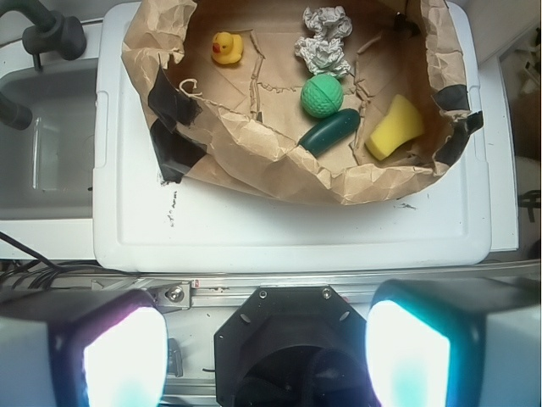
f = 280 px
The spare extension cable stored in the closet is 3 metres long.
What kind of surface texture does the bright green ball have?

Dimpled, like a golf ball

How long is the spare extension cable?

3 metres

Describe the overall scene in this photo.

A crumpled brown paper container with black tape on its sides sits on a white surface and holds several small items, including a toy duck, a green ball and crumpled foil. A grey sink with a dark faucet is at the left. Part of a gripper with two brightly lit fingers shows along the bottom.

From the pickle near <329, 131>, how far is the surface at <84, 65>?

27.3 centimeters

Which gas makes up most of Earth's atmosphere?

Nitrogen

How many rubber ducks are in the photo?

There is one rubber duck.

